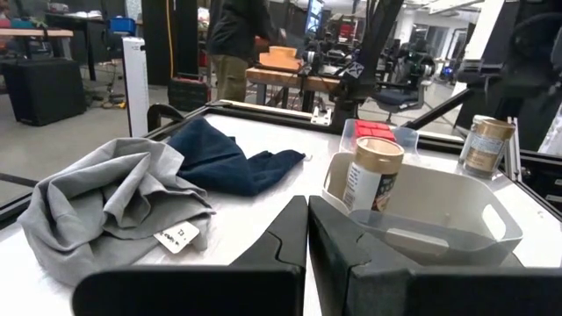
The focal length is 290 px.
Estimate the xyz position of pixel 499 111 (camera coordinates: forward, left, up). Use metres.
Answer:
(0.641, -0.493, 0.111)

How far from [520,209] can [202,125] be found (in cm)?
56.0

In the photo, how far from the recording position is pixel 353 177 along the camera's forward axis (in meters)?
0.330

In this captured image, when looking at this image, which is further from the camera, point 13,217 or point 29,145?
point 29,145

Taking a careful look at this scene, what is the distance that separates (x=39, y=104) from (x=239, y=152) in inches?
132.32

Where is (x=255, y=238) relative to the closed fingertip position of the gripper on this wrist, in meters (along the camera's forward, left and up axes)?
(0.231, 0.044, -0.074)

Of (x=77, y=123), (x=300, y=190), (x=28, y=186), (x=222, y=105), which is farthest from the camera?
(x=77, y=123)

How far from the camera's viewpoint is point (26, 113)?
9.205ft

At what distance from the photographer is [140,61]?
2.125 meters

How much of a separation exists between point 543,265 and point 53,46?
4469 mm

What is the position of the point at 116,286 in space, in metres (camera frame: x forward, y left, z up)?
(0.033, 0.020, -0.015)

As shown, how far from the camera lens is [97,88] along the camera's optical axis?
385.7cm

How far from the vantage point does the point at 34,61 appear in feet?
9.082

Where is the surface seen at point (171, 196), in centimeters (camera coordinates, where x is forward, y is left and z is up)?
(34.0, 13.3, -4.3)

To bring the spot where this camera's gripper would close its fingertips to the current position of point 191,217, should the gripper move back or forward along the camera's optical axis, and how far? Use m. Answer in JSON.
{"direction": "forward", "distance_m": 0.220}

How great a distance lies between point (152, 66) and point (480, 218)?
419.8cm

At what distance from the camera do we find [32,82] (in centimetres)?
268.4

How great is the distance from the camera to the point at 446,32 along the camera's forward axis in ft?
11.291

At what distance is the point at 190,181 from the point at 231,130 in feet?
0.914

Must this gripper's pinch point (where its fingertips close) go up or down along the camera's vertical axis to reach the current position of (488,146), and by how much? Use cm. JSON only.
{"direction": "up", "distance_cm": 4.8}

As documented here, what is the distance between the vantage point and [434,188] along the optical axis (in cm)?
41.2

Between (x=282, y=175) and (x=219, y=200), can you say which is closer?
(x=219, y=200)

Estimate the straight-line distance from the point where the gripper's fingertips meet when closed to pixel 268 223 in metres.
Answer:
0.270

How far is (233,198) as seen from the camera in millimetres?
412

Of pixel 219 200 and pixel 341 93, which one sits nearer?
pixel 219 200

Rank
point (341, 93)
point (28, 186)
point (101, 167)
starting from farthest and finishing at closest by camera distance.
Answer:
point (28, 186) → point (341, 93) → point (101, 167)

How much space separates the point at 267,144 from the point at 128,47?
6.391ft
